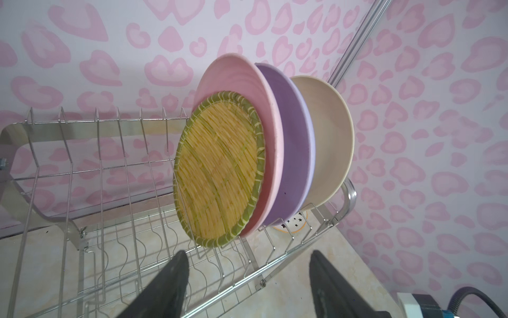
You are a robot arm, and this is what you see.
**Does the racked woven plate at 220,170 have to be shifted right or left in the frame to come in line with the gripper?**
Right

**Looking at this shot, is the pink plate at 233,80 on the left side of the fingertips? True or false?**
True

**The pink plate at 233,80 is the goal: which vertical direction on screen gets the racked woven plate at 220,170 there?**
Up

